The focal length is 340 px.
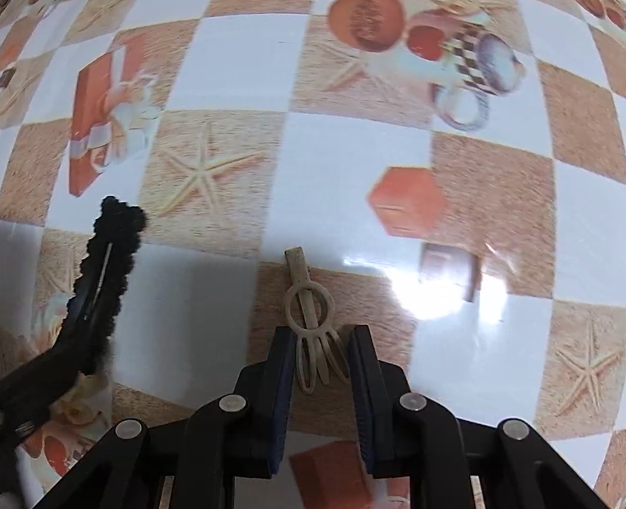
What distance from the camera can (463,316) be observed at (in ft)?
0.41

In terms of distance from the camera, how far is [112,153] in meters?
0.15

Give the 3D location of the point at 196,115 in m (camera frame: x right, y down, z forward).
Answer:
(-0.055, -0.065, 0.147)

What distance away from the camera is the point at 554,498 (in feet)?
0.14

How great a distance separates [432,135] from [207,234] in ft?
0.34

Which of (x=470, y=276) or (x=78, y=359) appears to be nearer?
(x=78, y=359)

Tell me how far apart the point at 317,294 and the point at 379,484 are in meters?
0.09

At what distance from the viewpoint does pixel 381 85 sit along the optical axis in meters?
0.14

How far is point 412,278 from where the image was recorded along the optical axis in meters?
0.13

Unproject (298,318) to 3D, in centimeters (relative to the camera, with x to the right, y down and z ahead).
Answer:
(-0.6, 2.5, 13.1)

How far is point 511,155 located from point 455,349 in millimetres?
90

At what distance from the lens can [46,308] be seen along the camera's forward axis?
139 mm

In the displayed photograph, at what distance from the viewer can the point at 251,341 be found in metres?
0.13

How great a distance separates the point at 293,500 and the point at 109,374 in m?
0.10

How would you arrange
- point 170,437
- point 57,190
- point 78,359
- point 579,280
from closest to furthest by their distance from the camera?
point 170,437 < point 78,359 < point 579,280 < point 57,190

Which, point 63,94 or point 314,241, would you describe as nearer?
point 314,241

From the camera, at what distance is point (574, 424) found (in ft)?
0.37

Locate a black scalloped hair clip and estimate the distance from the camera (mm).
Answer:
(105, 284), 134 mm
